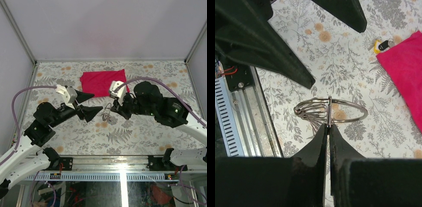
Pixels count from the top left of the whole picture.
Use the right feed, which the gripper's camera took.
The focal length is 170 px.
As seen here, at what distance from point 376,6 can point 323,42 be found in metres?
0.24

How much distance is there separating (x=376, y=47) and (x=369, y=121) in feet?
0.79

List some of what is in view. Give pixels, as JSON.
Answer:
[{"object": "keyring", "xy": [351, 105]}]

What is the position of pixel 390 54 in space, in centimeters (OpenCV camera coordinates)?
(22.5, -15.4, 51.5)

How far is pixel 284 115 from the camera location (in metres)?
0.48

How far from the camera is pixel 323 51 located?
530 millimetres

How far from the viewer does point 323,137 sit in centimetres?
10.7

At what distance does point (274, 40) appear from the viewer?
11.0 centimetres

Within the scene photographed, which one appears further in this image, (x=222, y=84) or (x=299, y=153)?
(x=222, y=84)

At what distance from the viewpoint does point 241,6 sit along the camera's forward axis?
10.0 cm

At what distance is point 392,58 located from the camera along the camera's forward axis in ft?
1.68

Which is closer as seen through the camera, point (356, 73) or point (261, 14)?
point (261, 14)

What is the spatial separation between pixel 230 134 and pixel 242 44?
408mm

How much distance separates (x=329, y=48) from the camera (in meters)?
0.53

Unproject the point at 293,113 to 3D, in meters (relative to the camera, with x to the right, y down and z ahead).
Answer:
(-0.071, 0.029, 0.484)

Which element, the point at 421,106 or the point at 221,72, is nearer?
the point at 421,106

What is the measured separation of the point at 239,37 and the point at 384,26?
55.5 centimetres

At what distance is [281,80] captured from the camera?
19.90 inches
